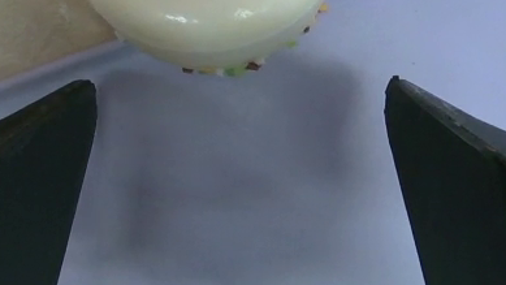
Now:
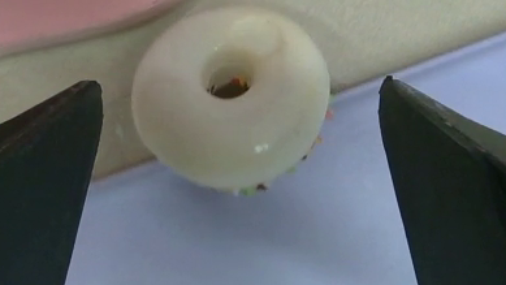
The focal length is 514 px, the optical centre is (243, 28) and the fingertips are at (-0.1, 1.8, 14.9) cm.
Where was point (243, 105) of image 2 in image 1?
out of view
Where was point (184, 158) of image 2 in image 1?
[153, 23]
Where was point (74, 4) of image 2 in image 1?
out of view
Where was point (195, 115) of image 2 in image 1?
out of view
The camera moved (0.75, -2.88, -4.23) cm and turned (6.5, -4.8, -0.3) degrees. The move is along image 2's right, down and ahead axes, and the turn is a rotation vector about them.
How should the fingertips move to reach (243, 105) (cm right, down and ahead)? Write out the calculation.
In image 1: out of view, so can't triangulate
Depth ≈ 18.0 cm
Right of the camera = (x - centre x) · depth / focal length = (243 - 243) · 18.0 / 514 = 0.0 cm
Down from the camera = (y - centre y) · depth / focal length = (105 - 28) · 18.0 / 514 = 2.7 cm
From the fingertips = (right, down, depth) - fingertips = (0.0, 2.7, 18.0) - (-0.1, 1.8, 14.9) = (0.1, 0.9, 3.1) cm
If I closed now, would that point be between the fingertips? no
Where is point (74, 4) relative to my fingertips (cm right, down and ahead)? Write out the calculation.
In image 1: out of view, so can't triangulate
Depth ≈ 18.5 cm
Right of the camera = (x - centre x) · depth / focal length = (74 - 243) · 18.5 / 514 = -6.1 cm
Down from the camera = (y - centre y) · depth / focal length = (4 - 28) · 18.5 / 514 = -0.9 cm
From the fingertips = (right, down, depth) - fingertips = (-6.1, -0.9, 18.5) - (-0.1, 1.8, 14.9) = (-6.0, -2.7, 3.6) cm
If I closed now, would that point be between the fingertips? no
